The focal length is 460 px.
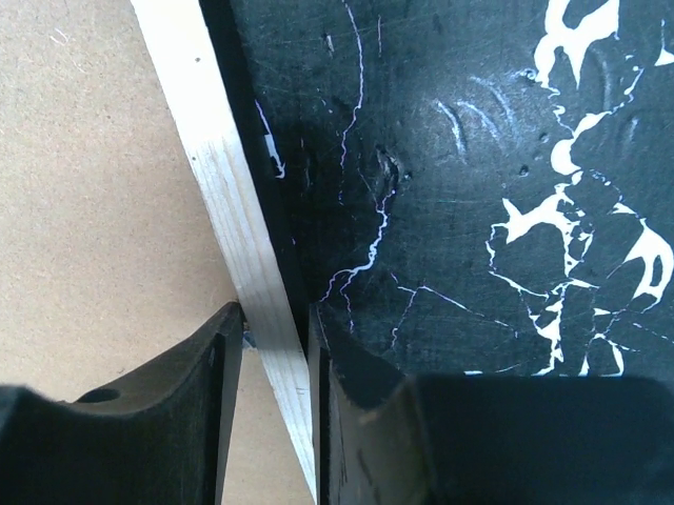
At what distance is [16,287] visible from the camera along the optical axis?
151 mm

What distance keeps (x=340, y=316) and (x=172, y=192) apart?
7.1 centimetres

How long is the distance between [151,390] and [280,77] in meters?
0.084

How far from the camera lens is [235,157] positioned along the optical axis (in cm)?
11.3

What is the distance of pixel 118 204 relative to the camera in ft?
0.426

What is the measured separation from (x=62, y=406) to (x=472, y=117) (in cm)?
11.3

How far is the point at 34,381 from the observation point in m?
0.179

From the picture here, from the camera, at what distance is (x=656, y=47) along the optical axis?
0.362 feet

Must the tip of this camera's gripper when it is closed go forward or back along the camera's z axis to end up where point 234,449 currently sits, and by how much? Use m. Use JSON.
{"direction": "forward", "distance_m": 0.045}

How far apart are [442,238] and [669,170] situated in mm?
59

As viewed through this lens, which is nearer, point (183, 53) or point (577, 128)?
point (183, 53)

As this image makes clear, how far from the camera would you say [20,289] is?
15.1 cm

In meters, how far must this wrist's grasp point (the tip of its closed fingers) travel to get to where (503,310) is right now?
0.076

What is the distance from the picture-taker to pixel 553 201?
13.2 cm

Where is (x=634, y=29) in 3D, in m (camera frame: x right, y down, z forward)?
(0.067, -0.050, 0.109)

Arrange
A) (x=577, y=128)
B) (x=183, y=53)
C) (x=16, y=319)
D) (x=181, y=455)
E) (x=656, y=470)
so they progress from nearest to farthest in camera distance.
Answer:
(x=656, y=470)
(x=181, y=455)
(x=183, y=53)
(x=577, y=128)
(x=16, y=319)

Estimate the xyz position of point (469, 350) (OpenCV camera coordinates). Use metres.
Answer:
(0.046, 0.035, 0.165)

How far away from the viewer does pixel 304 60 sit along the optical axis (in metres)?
0.115

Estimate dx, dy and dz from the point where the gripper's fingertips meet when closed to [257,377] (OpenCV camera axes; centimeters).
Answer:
(-0.9, 2.8, 2.1)

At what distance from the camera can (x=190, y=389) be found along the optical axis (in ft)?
0.245

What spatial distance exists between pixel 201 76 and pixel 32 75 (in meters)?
0.048

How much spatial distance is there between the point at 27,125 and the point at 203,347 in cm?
8.2

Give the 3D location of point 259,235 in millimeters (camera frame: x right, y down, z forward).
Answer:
(-22, -5, 126)

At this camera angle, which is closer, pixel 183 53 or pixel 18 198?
pixel 183 53

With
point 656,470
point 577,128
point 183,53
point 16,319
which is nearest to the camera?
point 656,470

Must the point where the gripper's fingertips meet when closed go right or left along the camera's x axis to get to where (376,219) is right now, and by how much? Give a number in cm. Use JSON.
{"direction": "right", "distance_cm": 3.3}
